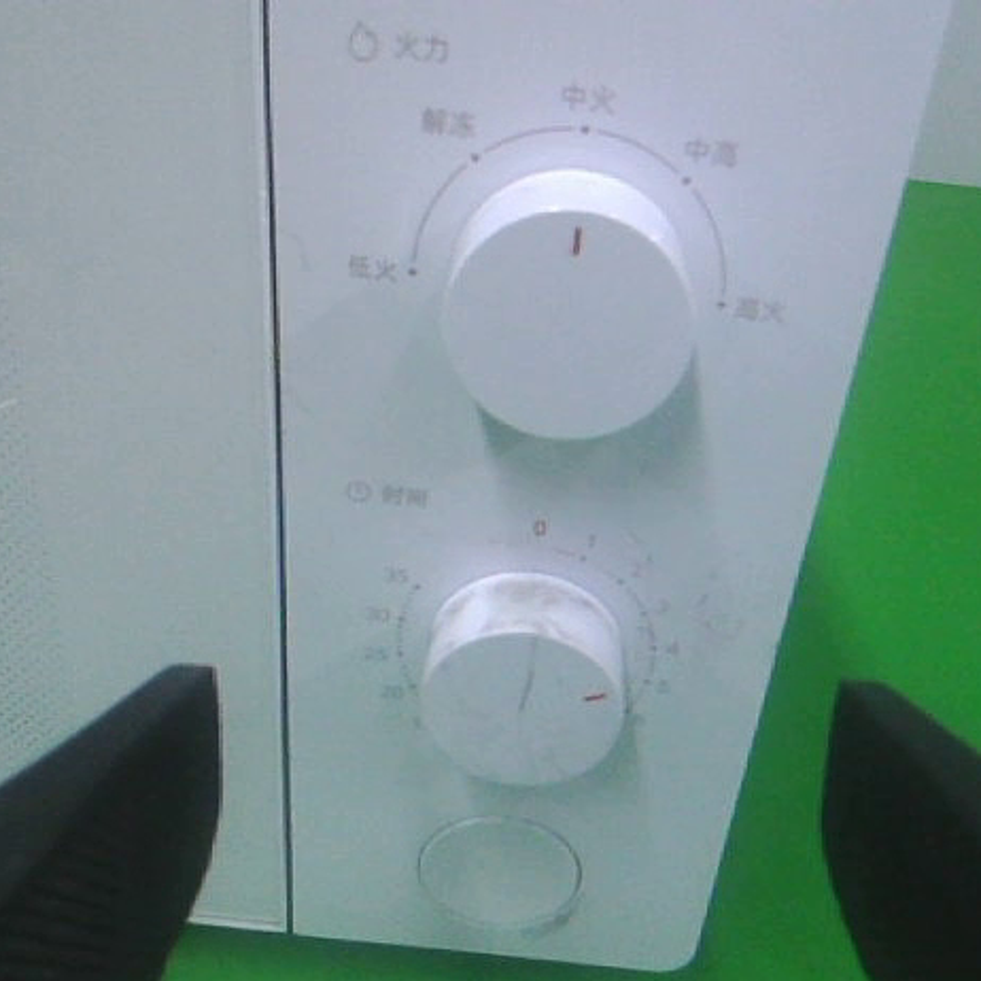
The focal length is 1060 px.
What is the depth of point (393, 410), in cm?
17.5
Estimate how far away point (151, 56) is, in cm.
15.0
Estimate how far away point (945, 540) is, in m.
0.443
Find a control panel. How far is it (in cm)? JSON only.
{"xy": [767, 487], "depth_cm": 18.0}
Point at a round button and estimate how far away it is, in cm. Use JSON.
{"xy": [495, 873], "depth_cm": 23.0}
